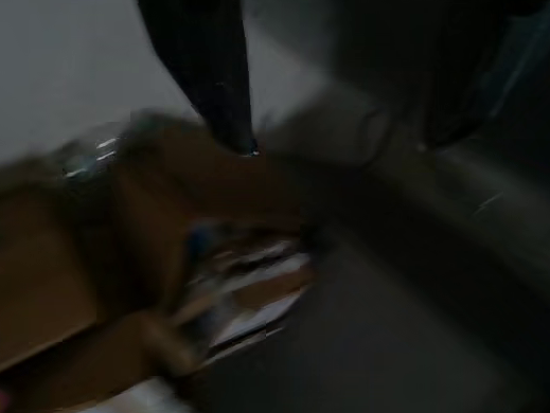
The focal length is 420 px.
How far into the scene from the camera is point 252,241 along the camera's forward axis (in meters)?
0.766

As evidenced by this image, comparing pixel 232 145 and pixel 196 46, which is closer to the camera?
pixel 196 46

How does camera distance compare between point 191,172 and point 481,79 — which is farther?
point 191,172

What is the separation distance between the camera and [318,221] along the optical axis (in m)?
0.842

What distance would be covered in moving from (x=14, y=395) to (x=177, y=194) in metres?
0.362

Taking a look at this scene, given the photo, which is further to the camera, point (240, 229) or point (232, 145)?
point (240, 229)

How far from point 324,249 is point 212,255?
231 mm

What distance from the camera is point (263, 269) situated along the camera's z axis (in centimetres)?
74.6

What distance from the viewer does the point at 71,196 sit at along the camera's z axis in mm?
824

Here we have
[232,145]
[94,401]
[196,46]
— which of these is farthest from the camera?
[94,401]

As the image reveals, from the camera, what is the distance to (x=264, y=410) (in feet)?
2.856

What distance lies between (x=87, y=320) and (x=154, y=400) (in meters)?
0.132

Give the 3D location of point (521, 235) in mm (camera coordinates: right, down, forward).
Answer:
(595, 70, 964)

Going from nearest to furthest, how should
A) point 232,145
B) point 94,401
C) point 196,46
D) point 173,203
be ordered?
point 196,46 < point 232,145 < point 94,401 < point 173,203

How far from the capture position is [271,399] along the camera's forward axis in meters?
0.861

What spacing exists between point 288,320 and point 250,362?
0.142 m

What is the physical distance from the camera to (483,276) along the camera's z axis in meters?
0.870

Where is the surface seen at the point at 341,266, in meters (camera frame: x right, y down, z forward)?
(0.129, 0.115, 0.799)

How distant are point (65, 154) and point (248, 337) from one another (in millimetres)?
487

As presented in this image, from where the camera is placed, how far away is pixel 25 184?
796 mm

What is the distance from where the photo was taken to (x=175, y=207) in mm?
721

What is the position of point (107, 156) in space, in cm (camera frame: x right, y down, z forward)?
(-32.7, -9.9, 83.2)

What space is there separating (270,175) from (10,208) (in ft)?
1.591
